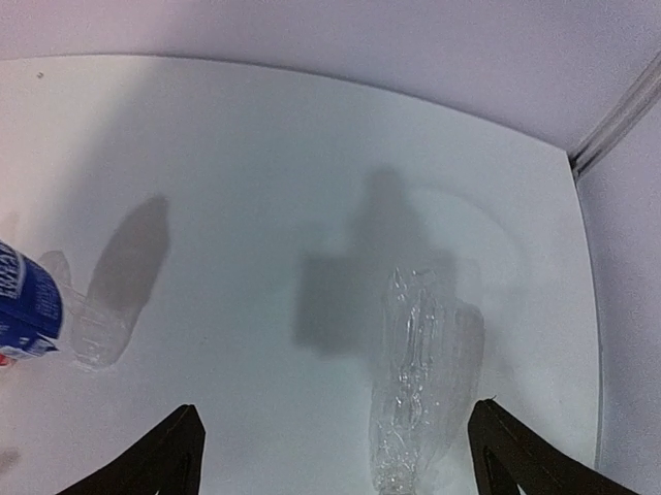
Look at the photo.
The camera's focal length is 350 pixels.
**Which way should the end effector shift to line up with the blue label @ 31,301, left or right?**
From the hand's current position, the blue label @ 31,301 is to the left.

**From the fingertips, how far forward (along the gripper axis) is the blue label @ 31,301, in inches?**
Projected onto the approach axis, the distance from the fingertips to the blue label @ 31,301 comes to 2.4 inches.

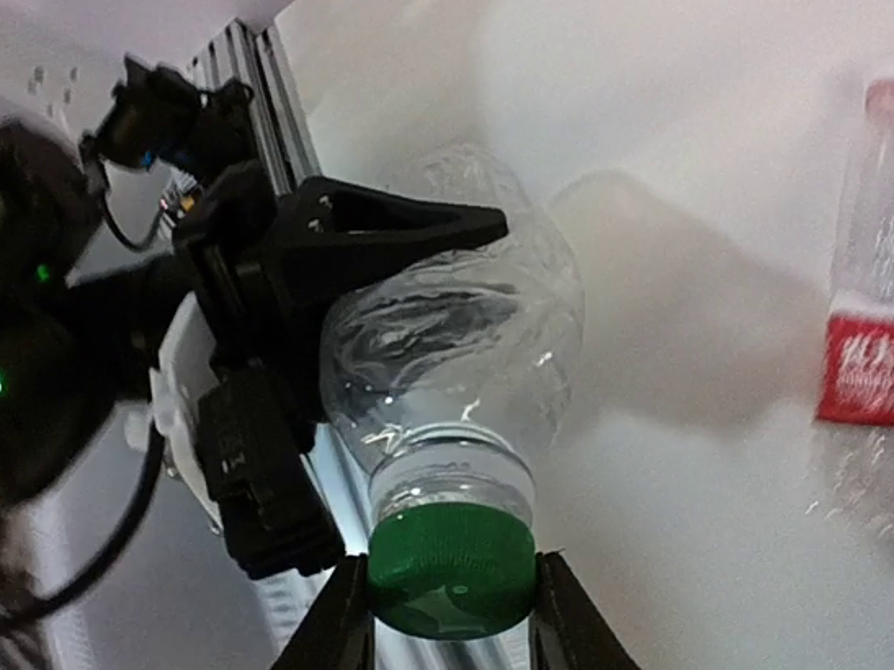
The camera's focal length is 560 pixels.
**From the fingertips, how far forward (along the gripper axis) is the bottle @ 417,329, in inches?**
Projected onto the approach axis, the distance from the fingertips to the bottle @ 417,329 comes to 3.0 inches.

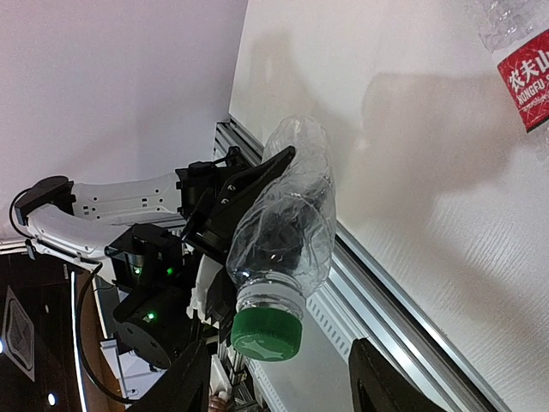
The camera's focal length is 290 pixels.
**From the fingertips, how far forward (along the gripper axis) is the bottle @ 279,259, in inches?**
Projected onto the approach axis, the distance from the fingertips to the bottle @ 279,259 comes to 2.2 inches.

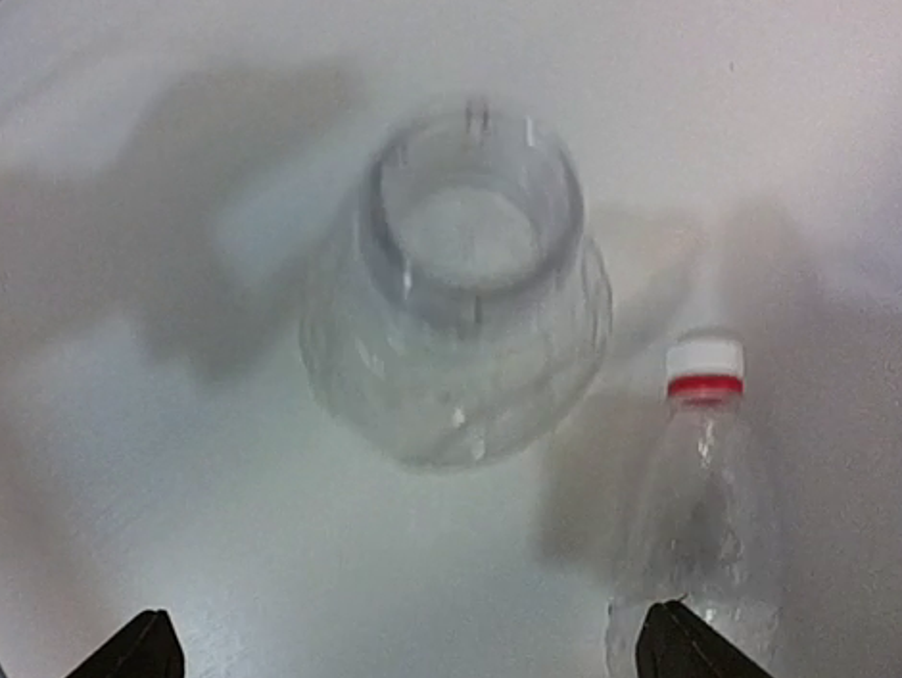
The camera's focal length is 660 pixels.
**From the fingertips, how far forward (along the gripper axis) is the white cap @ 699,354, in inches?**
Projected onto the approach axis, the distance from the fingertips to the white cap @ 699,354 comes to 5.5 inches.

